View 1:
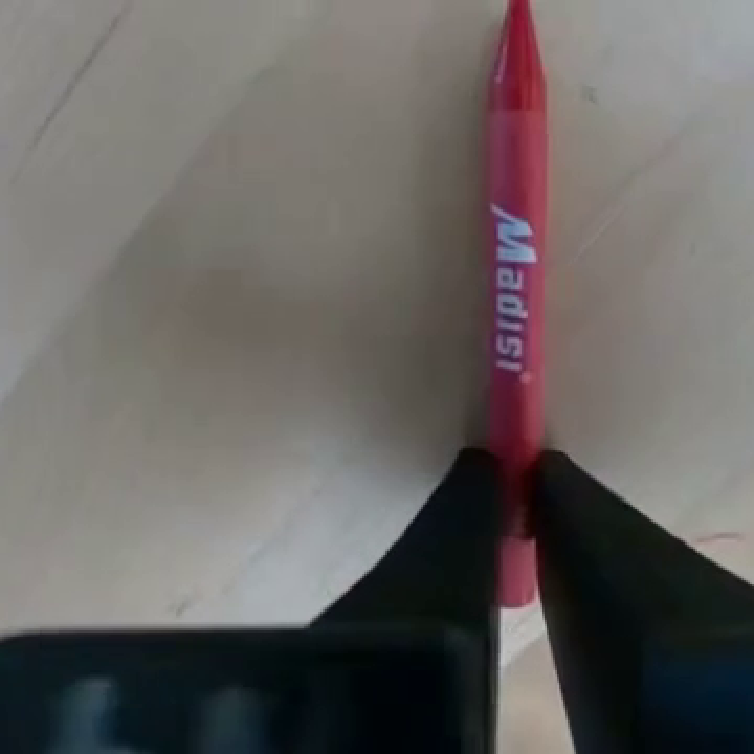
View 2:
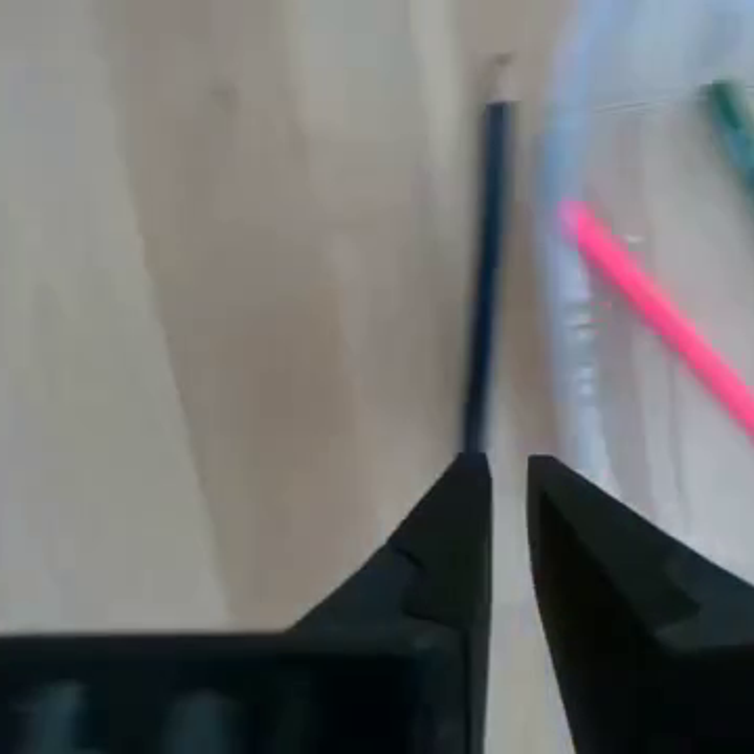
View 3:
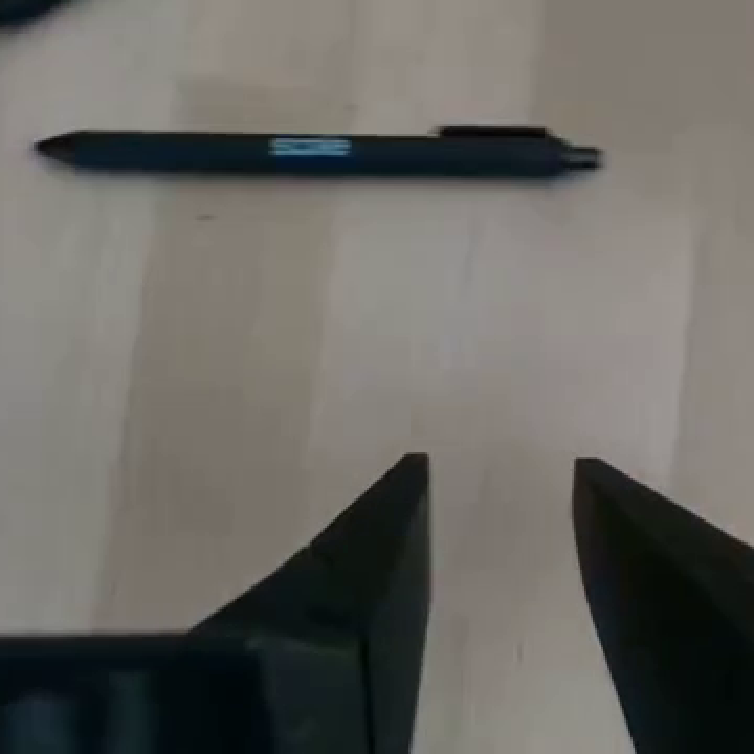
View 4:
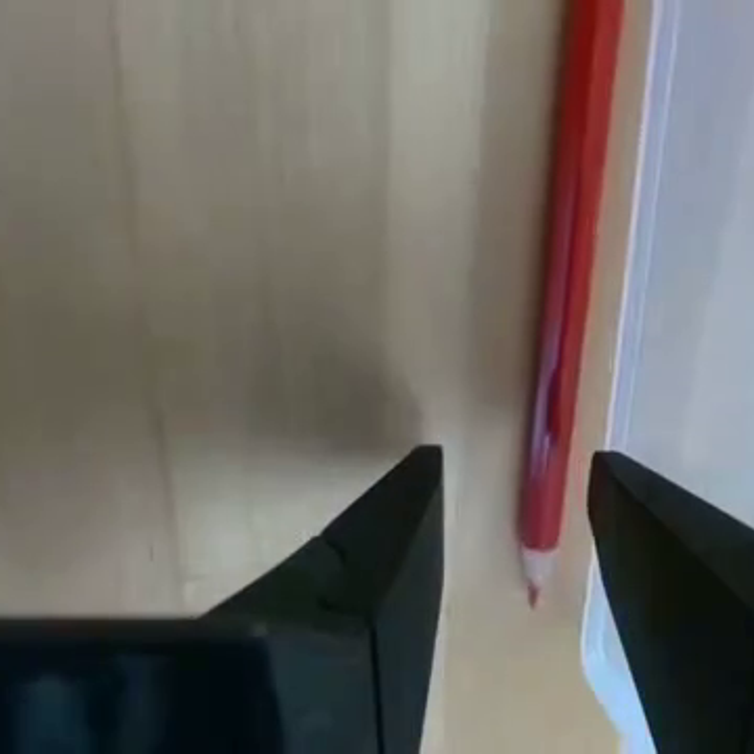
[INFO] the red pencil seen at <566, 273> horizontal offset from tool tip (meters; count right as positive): 0.009
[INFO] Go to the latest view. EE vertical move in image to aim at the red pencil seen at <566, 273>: up
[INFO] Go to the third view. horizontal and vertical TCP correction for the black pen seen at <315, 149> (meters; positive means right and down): (-0.043, -0.049)
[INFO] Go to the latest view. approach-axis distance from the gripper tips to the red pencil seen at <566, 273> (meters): 0.012
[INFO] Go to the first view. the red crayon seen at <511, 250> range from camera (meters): 0.090
